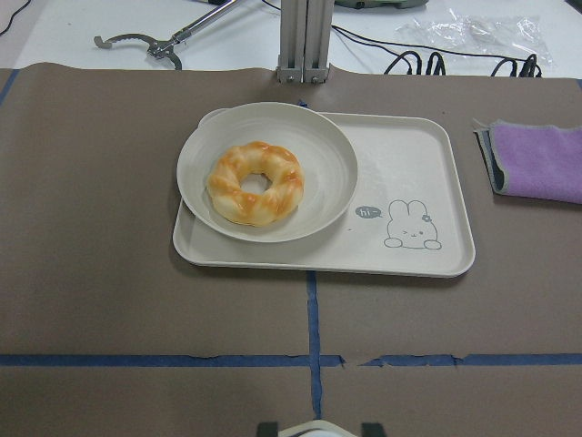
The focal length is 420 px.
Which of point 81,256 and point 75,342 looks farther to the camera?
point 81,256

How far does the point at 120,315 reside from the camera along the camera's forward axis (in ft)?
1.29

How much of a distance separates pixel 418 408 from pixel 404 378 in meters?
0.03

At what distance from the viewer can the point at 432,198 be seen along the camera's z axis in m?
0.48

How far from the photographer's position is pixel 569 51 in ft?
2.70

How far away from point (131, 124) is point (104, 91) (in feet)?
0.26

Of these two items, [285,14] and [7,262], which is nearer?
[7,262]

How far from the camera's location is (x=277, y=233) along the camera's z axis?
0.44 metres

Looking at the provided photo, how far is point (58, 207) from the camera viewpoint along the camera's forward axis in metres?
0.46

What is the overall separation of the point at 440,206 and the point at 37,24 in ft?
2.75

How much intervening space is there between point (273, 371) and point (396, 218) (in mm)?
210

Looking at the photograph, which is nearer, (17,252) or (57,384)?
(57,384)

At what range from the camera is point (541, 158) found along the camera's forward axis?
1.642 ft

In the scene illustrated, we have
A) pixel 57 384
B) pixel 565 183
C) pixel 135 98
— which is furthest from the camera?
pixel 135 98

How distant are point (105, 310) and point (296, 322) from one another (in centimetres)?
17.7

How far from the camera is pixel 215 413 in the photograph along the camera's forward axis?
13.72 inches

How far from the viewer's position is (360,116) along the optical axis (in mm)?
539

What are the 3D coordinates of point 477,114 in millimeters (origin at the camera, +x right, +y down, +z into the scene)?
(248, -142, 562)

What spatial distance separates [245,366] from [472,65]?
27.77 inches

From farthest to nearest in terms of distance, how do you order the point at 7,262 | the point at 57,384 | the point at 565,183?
the point at 565,183, the point at 7,262, the point at 57,384

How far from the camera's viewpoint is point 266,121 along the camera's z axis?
1.703ft

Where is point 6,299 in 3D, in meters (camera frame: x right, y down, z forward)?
(-0.268, 0.074, 0.397)

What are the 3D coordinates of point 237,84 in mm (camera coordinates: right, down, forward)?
(-73, -187, 579)
